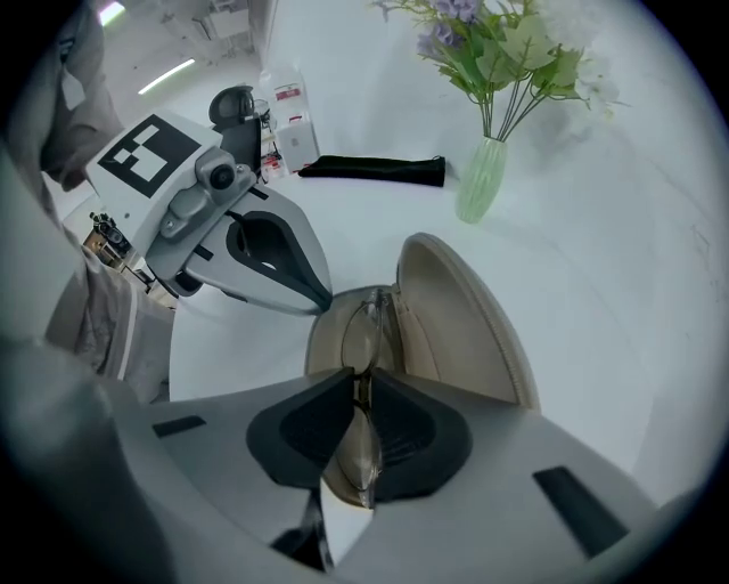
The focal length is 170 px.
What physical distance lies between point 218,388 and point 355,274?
0.204 meters

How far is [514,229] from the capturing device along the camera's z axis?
225 millimetres

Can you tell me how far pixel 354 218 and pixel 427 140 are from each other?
0.307 metres

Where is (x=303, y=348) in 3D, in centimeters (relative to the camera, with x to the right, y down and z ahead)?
(-6.0, 5.5, 15.4)

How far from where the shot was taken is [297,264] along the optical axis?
121 millimetres

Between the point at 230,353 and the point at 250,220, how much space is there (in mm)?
145

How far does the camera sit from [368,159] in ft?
1.222

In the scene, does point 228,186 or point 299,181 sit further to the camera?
point 299,181

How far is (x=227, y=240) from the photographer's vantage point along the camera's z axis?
98 mm

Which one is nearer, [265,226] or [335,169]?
[265,226]

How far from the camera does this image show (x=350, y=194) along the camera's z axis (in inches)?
12.02

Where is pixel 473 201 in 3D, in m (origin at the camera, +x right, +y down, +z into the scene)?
(0.151, -0.126, 0.206)

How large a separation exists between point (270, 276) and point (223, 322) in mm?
139

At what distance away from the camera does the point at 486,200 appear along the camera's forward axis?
195 mm

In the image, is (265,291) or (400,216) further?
(400,216)

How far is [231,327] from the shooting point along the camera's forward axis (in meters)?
0.172

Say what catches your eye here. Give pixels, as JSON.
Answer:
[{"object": "open glasses case", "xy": [456, 325]}]

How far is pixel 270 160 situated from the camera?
1741mm
